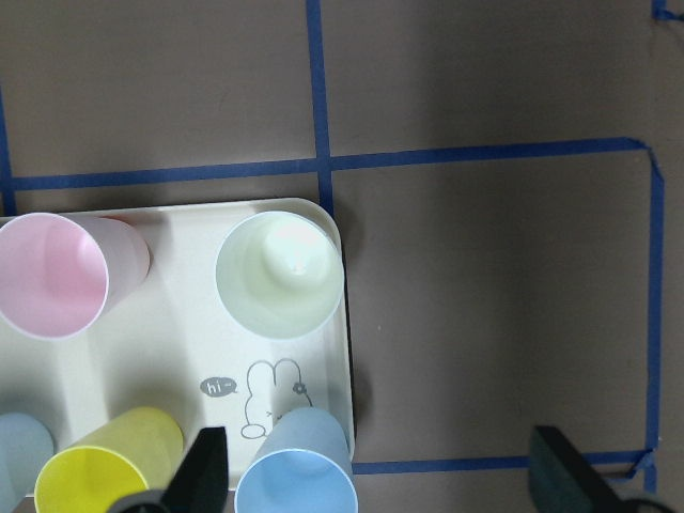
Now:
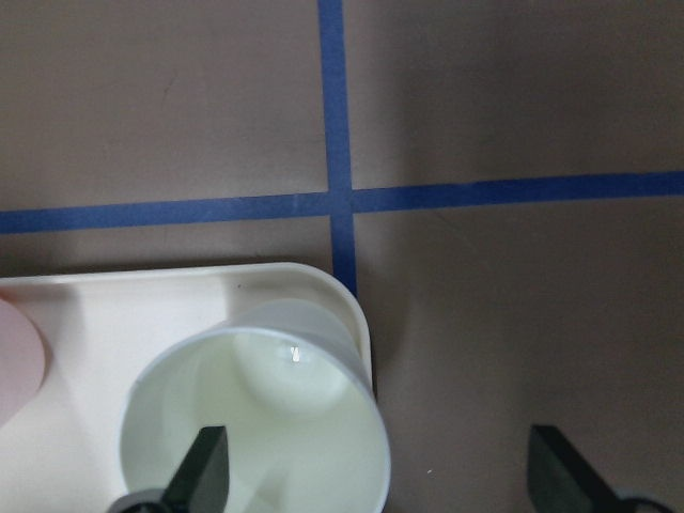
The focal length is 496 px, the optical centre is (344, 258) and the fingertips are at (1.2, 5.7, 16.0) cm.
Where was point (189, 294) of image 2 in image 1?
[235, 217]
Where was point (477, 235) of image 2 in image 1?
[402, 182]
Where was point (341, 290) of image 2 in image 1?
[324, 213]
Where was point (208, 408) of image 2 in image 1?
[250, 278]
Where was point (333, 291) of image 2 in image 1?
[320, 214]
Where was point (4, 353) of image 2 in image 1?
[125, 254]
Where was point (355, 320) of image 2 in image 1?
[332, 231]
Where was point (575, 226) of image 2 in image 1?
[459, 176]
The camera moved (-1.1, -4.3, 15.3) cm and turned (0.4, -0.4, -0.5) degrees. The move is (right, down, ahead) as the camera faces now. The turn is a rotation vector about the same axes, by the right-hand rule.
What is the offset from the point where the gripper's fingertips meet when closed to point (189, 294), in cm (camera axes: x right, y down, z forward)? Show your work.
Same point in image 1: (235, 217)
Lens distortion: small
Without the rotation = (235, 217) rotated by (-0.4, 0.4, 0.5) degrees = (239, 220)
Disparity in y = 220 − 294 = -74 px
Pixels from centre = 220 − 258 = -38 px
Depth = (focal length × move down − pixels from centre × move ahead) / disparity = (496 × (-4.3) − (-38) × 15.3) / (-74) = (-2132.8 − (-581.4)) / (-74) = -1551.4 / (-74) = 21.0 cm
Right of the camera = (x − centre x) × depth / focal length = (189 − 344) × 21.0 / 496 = -6.6 cm
Down from the camera = (y − centre y) × depth / focal length = (294 − 258) × 21.0 / 496 = 1.5 cm
From the fingertips = (right, down, depth) − fingertips = (-6.6, 1.5, 21.0) − (1.2, 5.7, 16.0) = (-7.8, -4.2, 5.0) cm
Would closing now pinch that exact spot? no
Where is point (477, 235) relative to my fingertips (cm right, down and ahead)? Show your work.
Same point in image 1: (402, 182)
Lens distortion: small
Without the rotation = (402, 182) rotated by (-0.4, 0.4, 0.5) degrees = (406, 186)
Disparity in x = 406 − 477 = -71 px
Pixels from centre = 406 − 344 = 62 px
Depth = (focal length × move right − pixels from centre × move ahead) / disparity = (496 × (-1.1) − 62 × 15.3) / (-71) = (-545.6 − 948.6) / (-71) = -1494.2 / (-71) = 21.0 cm
Right of the camera = (x − centre x) × depth / focal length = (477 − 344) × 21.0 / 496 = 5.6 cm
Down from the camera = (y − centre y) × depth / focal length = (235 − 258) × 21.0 / 496 = -1.0 cm
From the fingertips = (right, down, depth) − fingertips = (5.6, -1.0, 21.0) − (1.2, 5.7, 16.0) = (4.4, -6.7, 5.0) cm
Would closing now pinch that exact spot? no
